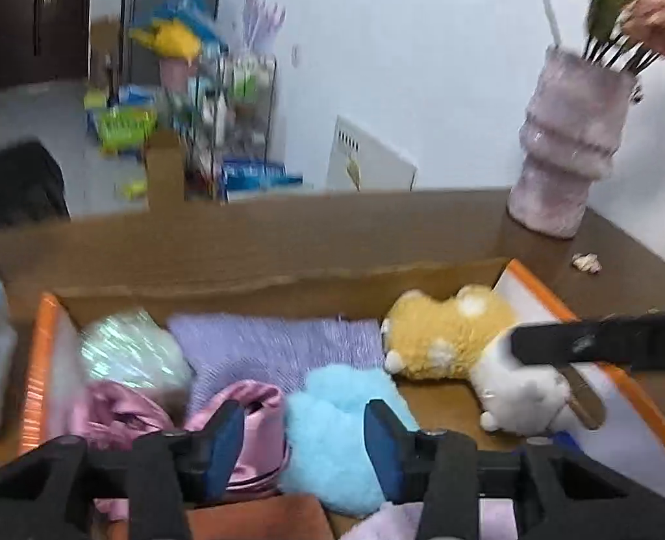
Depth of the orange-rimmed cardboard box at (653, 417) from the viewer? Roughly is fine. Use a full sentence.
Judging by eye, the orange-rimmed cardboard box at (653, 417) is 24 cm from the camera.

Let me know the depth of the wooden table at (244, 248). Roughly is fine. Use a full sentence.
In this image, the depth of the wooden table at (244, 248) is roughly 45 cm.

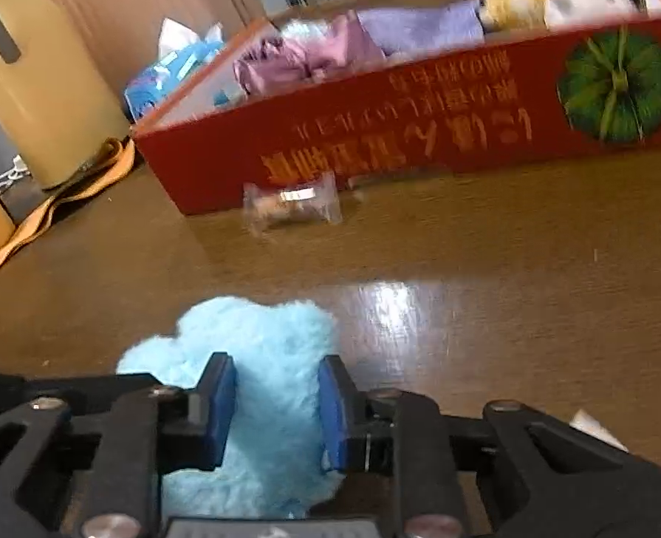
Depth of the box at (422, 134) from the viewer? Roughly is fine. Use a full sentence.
Judging by eye, the box at (422, 134) is 27 cm from the camera.

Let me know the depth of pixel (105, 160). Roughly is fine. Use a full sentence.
In this image, the depth of pixel (105, 160) is roughly 56 cm.

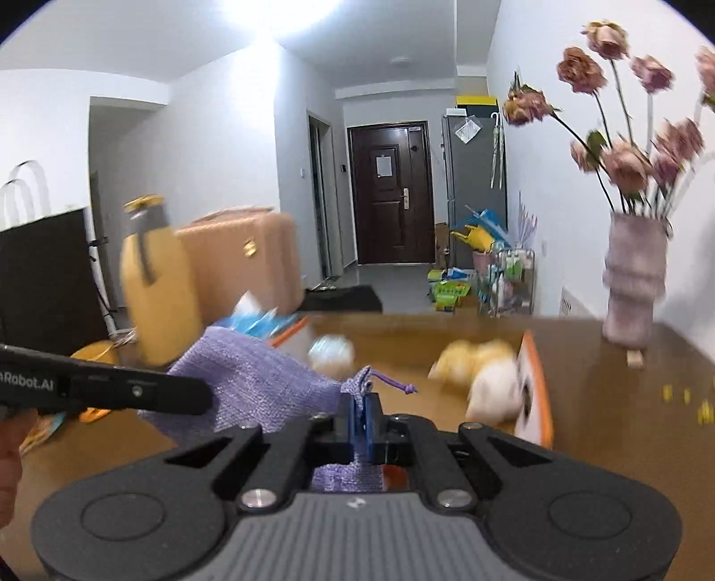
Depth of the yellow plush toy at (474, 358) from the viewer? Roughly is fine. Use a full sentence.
Judging by eye, the yellow plush toy at (474, 358) is 39 cm from the camera.

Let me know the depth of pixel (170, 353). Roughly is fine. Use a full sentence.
In this image, the depth of pixel (170, 353) is roughly 55 cm.

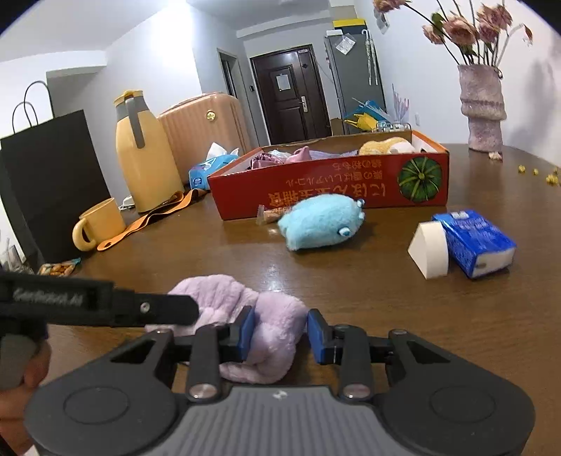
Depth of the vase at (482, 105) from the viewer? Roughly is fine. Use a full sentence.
Judging by eye, the vase at (482, 105) is 42 cm from the camera.

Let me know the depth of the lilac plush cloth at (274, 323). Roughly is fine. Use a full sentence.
In this image, the depth of the lilac plush cloth at (274, 323) is roughly 13 cm.

